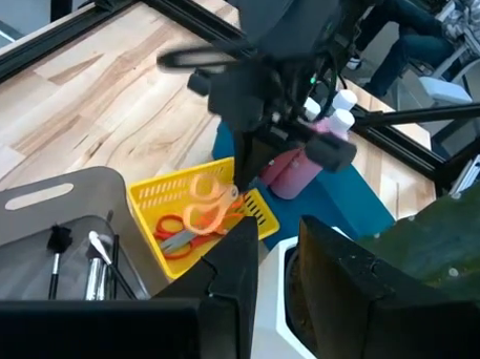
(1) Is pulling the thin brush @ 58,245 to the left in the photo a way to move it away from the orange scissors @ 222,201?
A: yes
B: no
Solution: A
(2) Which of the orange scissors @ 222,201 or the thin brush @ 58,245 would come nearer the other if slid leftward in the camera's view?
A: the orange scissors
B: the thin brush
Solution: A
